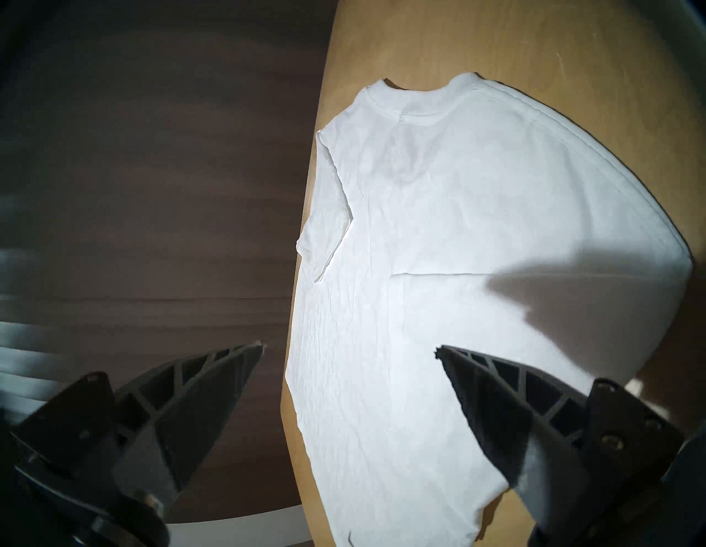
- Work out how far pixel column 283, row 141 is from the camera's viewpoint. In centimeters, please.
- About 93.2 centimeters.
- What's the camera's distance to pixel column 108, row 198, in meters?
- The camera is 0.807 meters from pixel column 108, row 198.
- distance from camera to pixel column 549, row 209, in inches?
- Around 4.9 inches.
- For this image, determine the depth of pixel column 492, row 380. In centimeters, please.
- The depth is 7.3 centimeters.
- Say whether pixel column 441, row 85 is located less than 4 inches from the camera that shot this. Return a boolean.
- false
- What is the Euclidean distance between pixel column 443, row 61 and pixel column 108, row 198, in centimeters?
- Around 111.1 centimeters, point to point.
